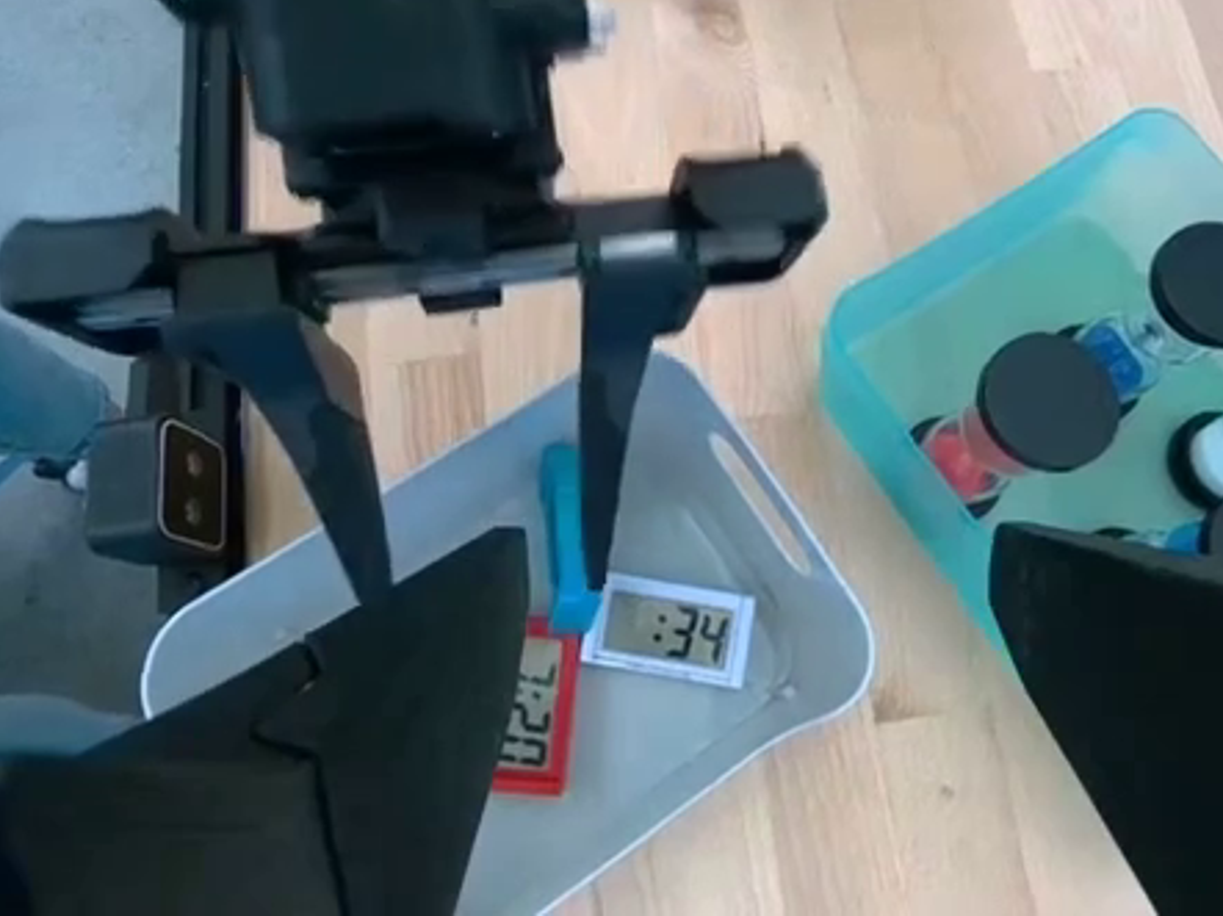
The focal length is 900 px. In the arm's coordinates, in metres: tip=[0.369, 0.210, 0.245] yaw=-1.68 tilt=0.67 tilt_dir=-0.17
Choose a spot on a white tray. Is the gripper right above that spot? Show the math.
White tray: pixel (670, 734)
Spot straight below the gripper: (685, 660)
Error right in the image ≈ -0.005 m
Error up in the image ≈ -0.027 m
Image right, in the arm's axes = (cos(yaw), sin(yaw)) = (cos(-1.68), sin(-1.68)) = (-0.109, -0.994)
Image up, in the arm's axes = (-sin(yaw), cos(yaw)) = (0.994, -0.109)
Move = error right · image right + error up · image up = -0.005 · (-0.109, -0.994) + (-0.027) · (0.994, -0.109) = (-0.026, 0.008) m
Goal = tip + move = (0.369, 0.210) + (-0.026, 0.008) = (0.343, 0.218) m
Length of the move = √((-0.026)² + 0.008²) = 0.027 m
Lined up (within 0.02 m)? 0.027 ≥ 0.02, so no
